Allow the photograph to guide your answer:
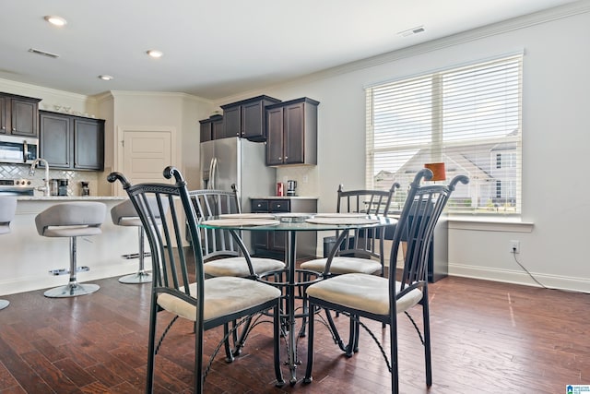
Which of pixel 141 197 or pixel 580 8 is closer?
pixel 141 197

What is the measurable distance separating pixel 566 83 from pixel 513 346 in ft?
8.71

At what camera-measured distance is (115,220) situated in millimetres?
3600

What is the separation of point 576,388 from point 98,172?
23.2ft

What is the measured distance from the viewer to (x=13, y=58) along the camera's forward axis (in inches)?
182

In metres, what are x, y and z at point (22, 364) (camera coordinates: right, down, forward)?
(-1.44, 0.88, 1.87)

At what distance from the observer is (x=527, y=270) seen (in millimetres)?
3520

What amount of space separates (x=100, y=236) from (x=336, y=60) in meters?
3.56

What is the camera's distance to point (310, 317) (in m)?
1.69

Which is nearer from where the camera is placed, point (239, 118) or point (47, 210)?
point (47, 210)

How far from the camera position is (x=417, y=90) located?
4285 mm

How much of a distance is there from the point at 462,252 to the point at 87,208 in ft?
12.5

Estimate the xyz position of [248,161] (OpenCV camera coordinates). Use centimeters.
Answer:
(-68, -53, 517)

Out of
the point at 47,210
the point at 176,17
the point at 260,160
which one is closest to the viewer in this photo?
the point at 47,210

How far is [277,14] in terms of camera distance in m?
3.50

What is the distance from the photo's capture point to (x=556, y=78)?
11.1ft

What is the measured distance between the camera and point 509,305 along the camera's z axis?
2.84 metres

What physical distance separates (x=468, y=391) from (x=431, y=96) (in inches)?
134

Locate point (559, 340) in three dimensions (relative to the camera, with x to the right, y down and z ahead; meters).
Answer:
(1.59, 0.87, 2.13)

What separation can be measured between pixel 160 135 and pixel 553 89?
5.57 m

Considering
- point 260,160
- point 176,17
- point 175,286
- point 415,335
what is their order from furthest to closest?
point 260,160 > point 176,17 > point 415,335 > point 175,286

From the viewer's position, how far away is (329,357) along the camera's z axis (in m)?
1.94
